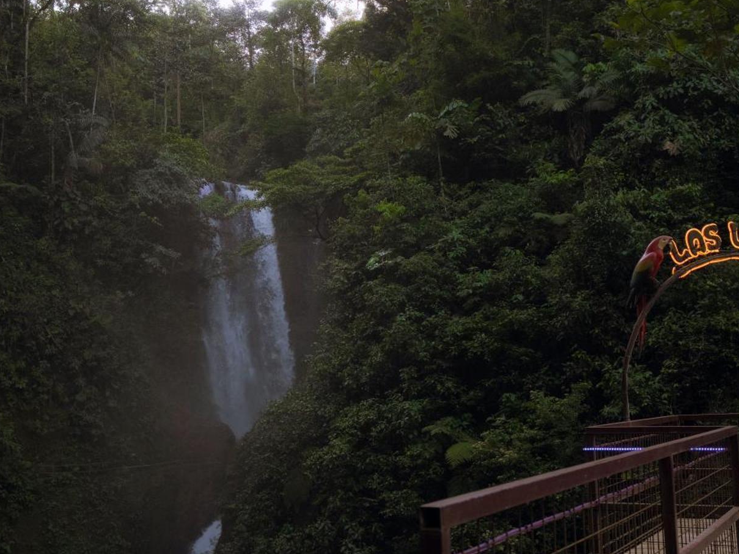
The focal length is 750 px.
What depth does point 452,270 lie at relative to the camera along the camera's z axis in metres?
16.0

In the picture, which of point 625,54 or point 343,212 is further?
point 343,212

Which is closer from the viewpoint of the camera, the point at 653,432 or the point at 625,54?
the point at 653,432

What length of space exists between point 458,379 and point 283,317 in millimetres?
12001

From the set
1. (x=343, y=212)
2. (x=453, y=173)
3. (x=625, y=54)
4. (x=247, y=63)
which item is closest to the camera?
(x=625, y=54)

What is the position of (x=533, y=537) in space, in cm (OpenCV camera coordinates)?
(54, 86, 242)

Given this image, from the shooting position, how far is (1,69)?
21953 millimetres

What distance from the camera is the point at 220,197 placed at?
23410 mm

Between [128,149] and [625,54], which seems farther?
[128,149]

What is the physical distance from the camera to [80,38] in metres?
23.1

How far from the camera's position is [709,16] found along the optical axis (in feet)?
33.4

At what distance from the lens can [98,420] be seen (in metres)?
20.1

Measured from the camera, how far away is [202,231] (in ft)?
79.9

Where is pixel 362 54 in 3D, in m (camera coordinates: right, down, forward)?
(-0.23, -7.64, 26.24)

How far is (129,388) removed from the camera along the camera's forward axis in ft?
70.4

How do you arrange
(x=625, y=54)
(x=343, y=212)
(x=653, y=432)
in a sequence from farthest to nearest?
(x=343, y=212)
(x=625, y=54)
(x=653, y=432)

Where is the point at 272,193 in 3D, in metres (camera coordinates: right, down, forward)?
(-2.69, -2.30, 21.05)

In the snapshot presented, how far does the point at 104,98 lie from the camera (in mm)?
23699

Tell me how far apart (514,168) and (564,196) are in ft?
8.63

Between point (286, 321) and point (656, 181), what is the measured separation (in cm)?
1385

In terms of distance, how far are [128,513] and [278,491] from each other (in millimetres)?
5636

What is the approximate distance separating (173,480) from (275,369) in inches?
205

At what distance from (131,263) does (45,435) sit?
5772 mm
